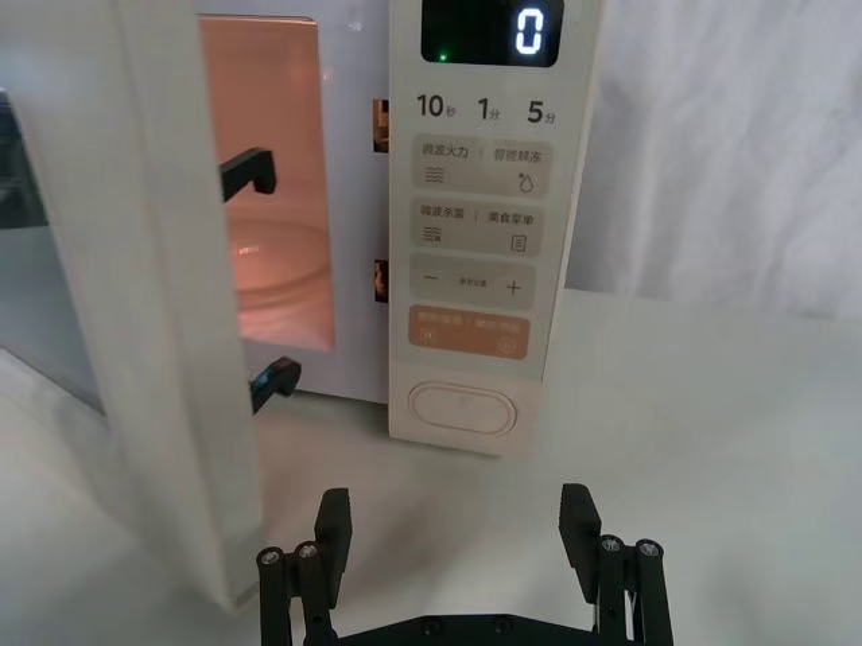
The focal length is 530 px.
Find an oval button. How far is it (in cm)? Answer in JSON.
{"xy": [462, 408], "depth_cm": 27.9}
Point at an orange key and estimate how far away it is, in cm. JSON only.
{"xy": [469, 329], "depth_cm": 25.7}
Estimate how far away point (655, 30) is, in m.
0.490
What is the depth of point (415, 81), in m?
0.212
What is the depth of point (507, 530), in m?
0.264
